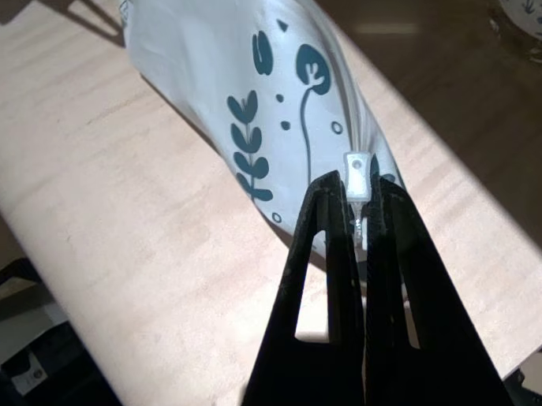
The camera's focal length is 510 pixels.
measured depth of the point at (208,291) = 24 centimetres
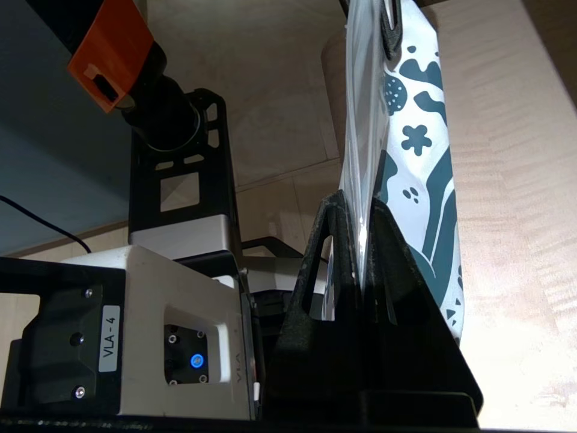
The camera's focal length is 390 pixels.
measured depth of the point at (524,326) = 26 centimetres
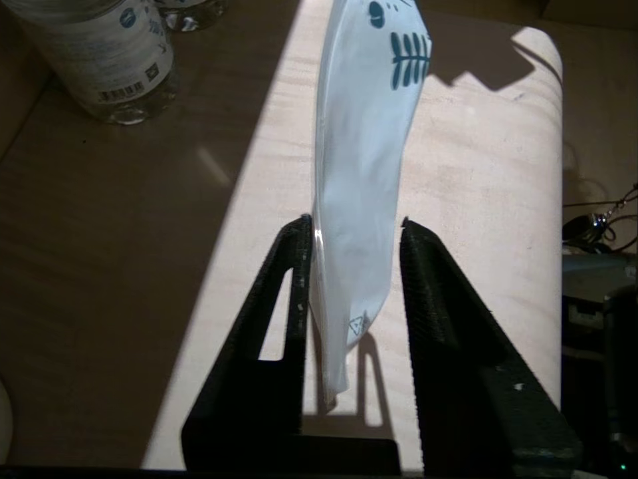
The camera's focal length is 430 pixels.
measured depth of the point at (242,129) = 28 centimetres
